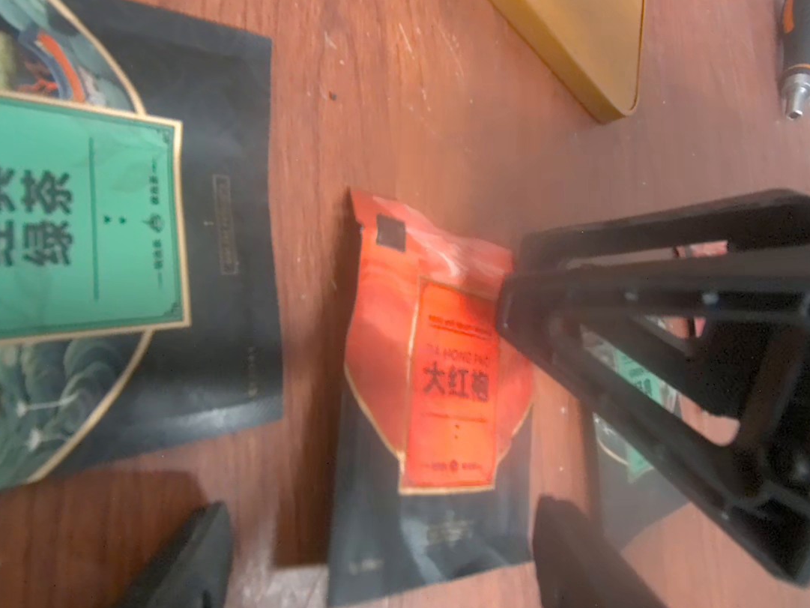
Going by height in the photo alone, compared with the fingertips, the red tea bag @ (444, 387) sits higher.
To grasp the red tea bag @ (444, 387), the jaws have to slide right.
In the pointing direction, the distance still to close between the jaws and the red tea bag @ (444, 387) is 4.0 cm.
